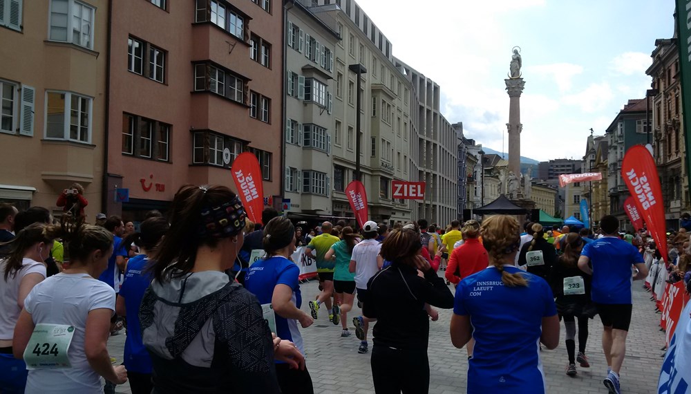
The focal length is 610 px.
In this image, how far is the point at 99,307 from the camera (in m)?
3.37

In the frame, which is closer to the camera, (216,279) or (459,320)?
(216,279)

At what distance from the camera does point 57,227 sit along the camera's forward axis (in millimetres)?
3869

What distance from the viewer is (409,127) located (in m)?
61.4

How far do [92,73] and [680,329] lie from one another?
20.8 m

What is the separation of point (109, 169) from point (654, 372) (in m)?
18.2

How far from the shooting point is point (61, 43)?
1903 centimetres

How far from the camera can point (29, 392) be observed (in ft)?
11.1

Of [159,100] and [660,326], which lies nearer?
[660,326]

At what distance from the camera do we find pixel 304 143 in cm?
3659

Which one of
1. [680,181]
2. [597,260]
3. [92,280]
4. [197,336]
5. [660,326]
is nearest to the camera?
[197,336]

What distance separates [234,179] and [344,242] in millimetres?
4585

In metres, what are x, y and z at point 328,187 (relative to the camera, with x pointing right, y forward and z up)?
(-1.07, 38.84, 0.59)

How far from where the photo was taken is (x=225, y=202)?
236cm

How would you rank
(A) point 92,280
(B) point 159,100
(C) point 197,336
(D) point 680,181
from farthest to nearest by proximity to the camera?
1. (D) point 680,181
2. (B) point 159,100
3. (A) point 92,280
4. (C) point 197,336

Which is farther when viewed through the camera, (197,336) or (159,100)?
(159,100)

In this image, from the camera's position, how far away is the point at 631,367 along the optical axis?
8609 mm

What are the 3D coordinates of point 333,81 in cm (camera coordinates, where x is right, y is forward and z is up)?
(-80, 4069, 763)

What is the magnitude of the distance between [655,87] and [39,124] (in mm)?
60151

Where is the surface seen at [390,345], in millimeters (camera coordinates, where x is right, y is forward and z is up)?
(350, 4746, -1147)

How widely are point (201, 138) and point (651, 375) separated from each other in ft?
69.4

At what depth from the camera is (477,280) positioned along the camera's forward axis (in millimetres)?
3838

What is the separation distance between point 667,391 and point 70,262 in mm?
3083
